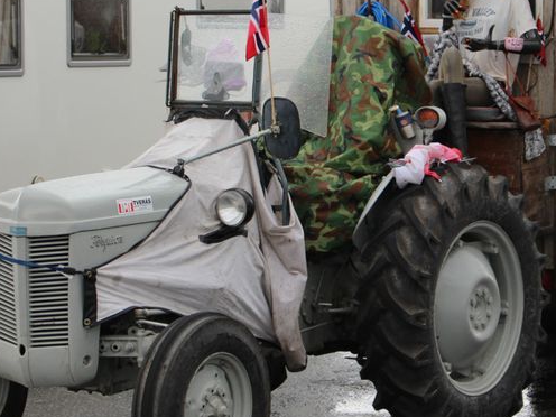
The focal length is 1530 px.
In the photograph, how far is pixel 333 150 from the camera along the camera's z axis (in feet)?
25.0

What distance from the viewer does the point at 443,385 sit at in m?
7.30

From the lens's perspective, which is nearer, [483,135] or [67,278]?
[67,278]

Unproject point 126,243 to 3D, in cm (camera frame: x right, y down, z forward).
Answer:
(-65, 15, 660)

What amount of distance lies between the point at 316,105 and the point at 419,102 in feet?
2.16

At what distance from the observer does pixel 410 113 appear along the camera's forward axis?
7802mm

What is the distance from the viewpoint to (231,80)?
288 inches

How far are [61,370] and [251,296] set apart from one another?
36.1 inches

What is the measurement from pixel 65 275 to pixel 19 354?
403 mm

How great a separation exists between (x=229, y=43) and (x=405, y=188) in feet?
3.65

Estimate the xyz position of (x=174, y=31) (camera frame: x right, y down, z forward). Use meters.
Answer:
(-0.51, -0.86, 7.50)

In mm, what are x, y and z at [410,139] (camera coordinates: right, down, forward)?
(681, -353, 7802)

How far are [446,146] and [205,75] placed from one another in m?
1.54

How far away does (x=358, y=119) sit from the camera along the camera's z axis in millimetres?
7564

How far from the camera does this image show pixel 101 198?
6.55 metres

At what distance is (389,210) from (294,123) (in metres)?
0.74

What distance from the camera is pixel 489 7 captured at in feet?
29.3

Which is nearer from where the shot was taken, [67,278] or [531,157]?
[67,278]

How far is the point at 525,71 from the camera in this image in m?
9.03

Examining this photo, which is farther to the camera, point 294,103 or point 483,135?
point 483,135

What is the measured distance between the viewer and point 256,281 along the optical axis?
22.6 ft
